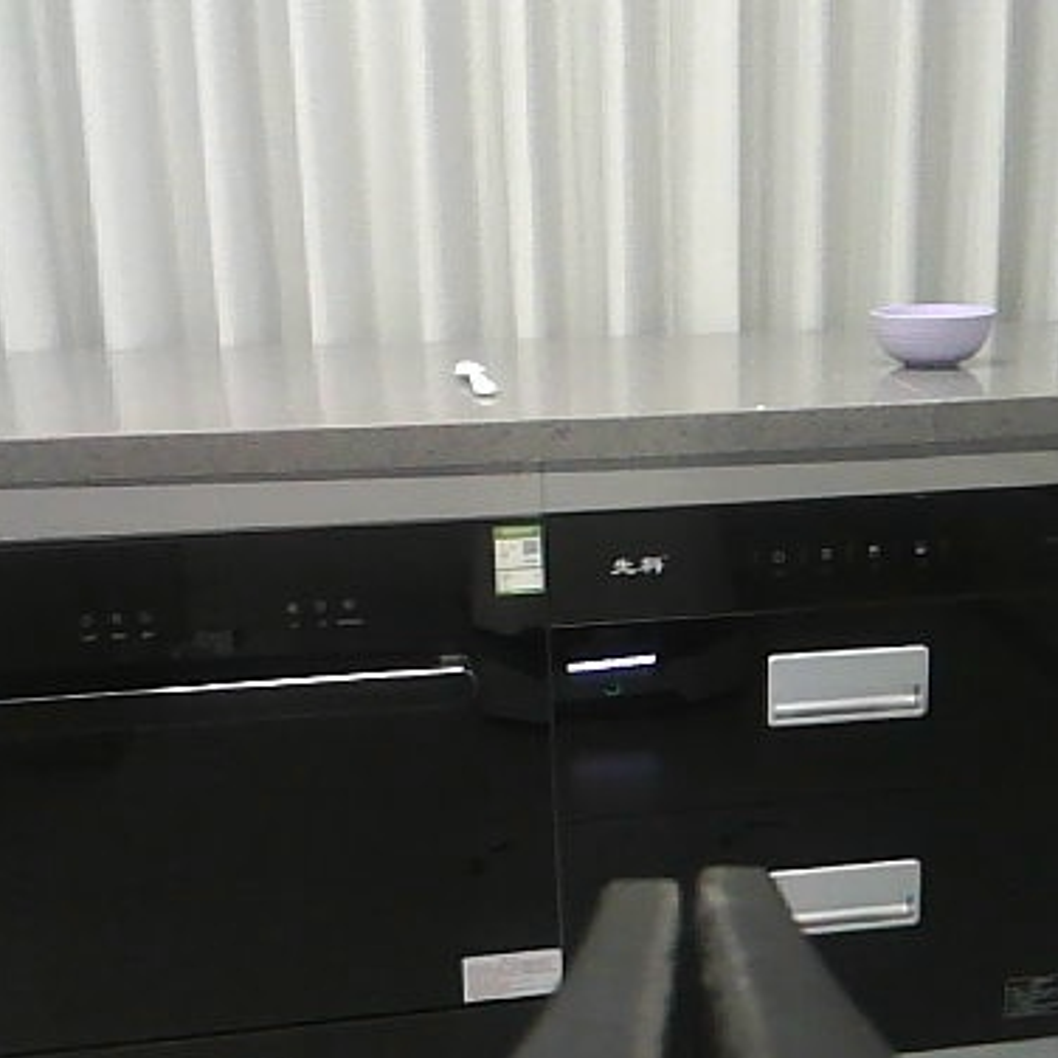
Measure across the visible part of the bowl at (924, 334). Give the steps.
Real span ≈ 11.2 cm
Opposite edges: (880, 337), (989, 332)
Span in the image = √((989 − 880)² + (337 − 332)²) = 109 px
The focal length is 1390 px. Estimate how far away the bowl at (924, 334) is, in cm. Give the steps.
Distance from the camera = focal length × real span / span in the image = 1390 × 11.2 / 109 = 142.8 cm
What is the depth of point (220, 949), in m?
1.330
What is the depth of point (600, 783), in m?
1.350
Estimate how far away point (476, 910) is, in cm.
136.8
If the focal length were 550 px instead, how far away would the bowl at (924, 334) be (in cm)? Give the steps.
Distance from the camera = focal length × real span / span in the image = 550 × 11.2 / 109 = 56.5 cm
